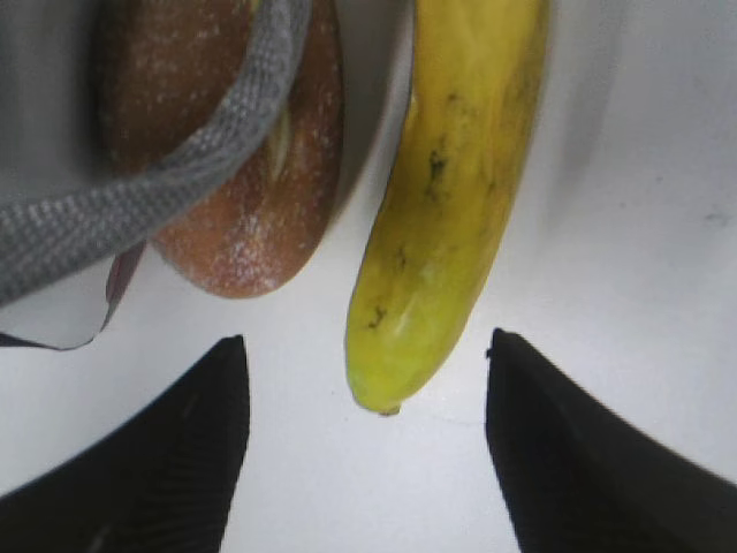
Q: Which way and how far, horizontally and vertically, to line the fingers up with the banana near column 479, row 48?
A: 0.032 m to the right; 0.061 m up
